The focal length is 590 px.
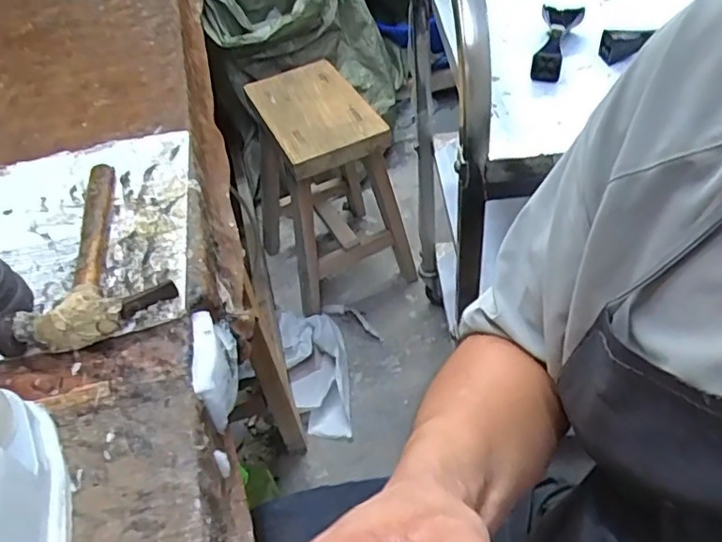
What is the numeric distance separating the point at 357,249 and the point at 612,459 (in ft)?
3.40

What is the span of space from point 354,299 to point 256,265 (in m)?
0.26

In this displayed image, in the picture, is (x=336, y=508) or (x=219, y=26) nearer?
(x=336, y=508)

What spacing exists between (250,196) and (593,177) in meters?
1.37

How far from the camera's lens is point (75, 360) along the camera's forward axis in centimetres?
48.4

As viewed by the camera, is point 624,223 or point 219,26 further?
point 219,26

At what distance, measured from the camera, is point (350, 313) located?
1.35m

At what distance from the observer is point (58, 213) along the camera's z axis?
0.62 m

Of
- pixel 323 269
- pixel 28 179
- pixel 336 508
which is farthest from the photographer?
pixel 323 269

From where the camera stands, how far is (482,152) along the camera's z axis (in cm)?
54.6

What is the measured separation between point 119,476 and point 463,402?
9.90 inches

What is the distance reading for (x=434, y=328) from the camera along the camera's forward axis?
132.7 cm

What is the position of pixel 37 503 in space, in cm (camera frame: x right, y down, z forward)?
(-19.8, 14.2, 36.0)

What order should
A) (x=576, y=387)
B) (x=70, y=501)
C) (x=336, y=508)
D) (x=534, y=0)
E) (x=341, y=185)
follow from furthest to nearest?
(x=341, y=185) > (x=534, y=0) > (x=336, y=508) > (x=70, y=501) > (x=576, y=387)

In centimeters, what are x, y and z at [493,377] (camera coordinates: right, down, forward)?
(7.7, 6.1, 33.9)

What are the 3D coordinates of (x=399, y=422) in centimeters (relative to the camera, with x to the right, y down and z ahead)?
(7.7, 29.9, 116.1)

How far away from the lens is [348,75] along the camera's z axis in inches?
60.16

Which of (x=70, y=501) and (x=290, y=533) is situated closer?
(x=70, y=501)

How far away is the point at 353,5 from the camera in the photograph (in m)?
1.38

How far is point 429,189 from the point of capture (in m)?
1.13

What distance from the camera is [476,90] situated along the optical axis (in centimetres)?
51.1

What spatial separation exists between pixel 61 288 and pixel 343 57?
1.12 meters

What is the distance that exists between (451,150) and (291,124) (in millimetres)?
313
